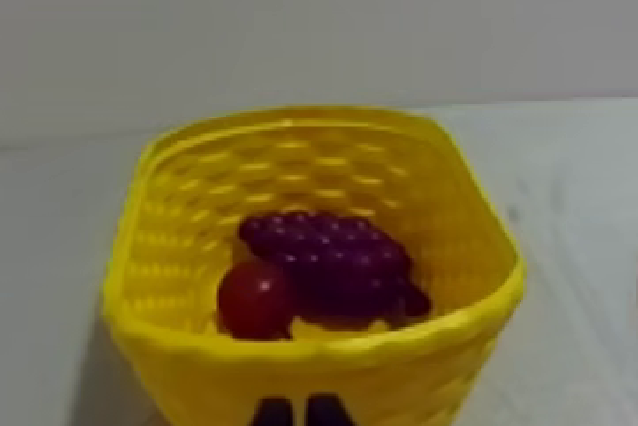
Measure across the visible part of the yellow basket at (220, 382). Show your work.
True size ≈ 18.2 cm
Opposite edges: (103, 286), (524, 290)
Apparent size = √((524 - 103)² + (290 - 286)²) = 421 px
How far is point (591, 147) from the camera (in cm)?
57.3
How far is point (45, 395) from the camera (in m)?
0.394
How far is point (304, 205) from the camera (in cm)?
45.5
